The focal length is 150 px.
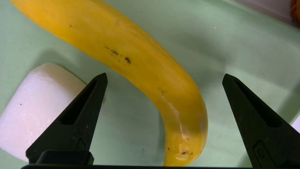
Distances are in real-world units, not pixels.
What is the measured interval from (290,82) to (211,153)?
98mm

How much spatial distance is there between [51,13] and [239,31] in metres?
0.13

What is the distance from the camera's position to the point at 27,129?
0.12 meters

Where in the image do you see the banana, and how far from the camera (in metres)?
(145, 65), 0.094 metres

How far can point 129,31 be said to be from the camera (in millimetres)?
89

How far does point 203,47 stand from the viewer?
0.411 ft

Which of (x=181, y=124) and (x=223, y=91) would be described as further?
(x=223, y=91)

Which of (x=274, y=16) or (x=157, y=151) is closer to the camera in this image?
(x=274, y=16)

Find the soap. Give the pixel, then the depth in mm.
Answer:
(35, 103), 114 mm

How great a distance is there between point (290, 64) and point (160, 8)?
0.12 metres

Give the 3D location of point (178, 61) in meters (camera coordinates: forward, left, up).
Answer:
(0.129, -0.023, 0.020)

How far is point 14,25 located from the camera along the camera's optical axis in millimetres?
123

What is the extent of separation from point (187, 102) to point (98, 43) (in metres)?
0.07

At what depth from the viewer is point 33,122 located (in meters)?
0.12

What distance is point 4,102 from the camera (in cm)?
14.5

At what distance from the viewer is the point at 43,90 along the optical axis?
0.11 m

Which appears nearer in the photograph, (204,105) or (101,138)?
(204,105)

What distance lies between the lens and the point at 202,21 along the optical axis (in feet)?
0.39

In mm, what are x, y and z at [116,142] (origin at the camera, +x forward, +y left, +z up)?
(156, 36, -59)
